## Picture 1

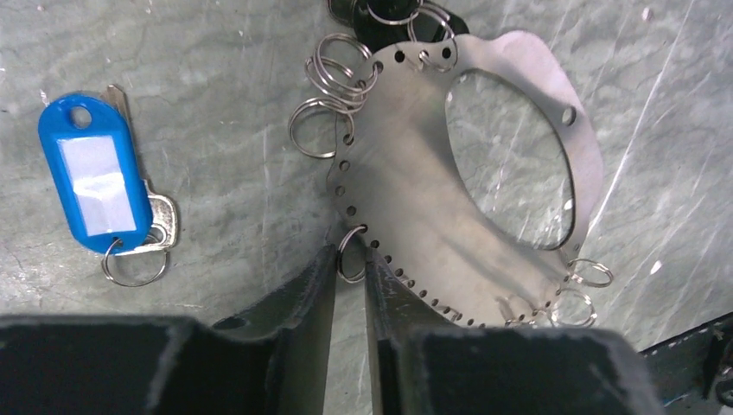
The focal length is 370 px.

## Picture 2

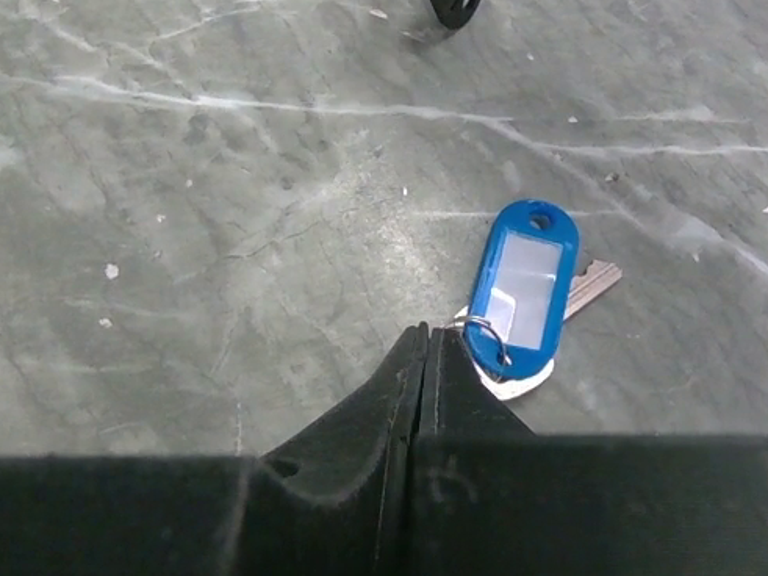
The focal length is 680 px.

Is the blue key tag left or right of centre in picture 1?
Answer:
left
